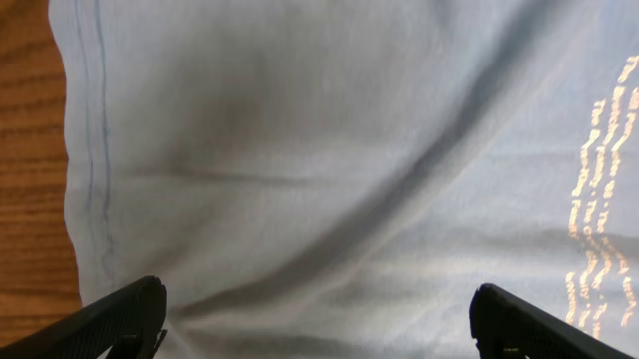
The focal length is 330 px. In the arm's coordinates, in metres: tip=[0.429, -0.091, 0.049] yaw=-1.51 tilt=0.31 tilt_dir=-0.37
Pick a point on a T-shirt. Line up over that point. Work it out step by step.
T-shirt: pixel (349, 158)
Spot straight below the gripper: (302, 231)
Offset right in the image ~ 0.021 m
Offset up in the image ~ 0.034 m
Image right, in the arm's axes = (cos(yaw), sin(yaw)) = (cos(-1.51), sin(-1.51)) = (0.061, -0.998)
Image up, in the arm's axes = (-sin(yaw), cos(yaw)) = (0.998, 0.061)
Move = offset right * image right + offset up * image up = 0.021 * (0.061, -0.998) + 0.034 * (0.998, 0.061) = (0.035, -0.019) m
New position = tip + move = (0.429, -0.091) + (0.035, -0.019) = (0.464, -0.110) m
Length of the move = sqrt(0.035**2 + (-0.019)**2) = 0.040 m
Lined up to begin with (within 0.02 m)? 0.040 >= 0.02, so no
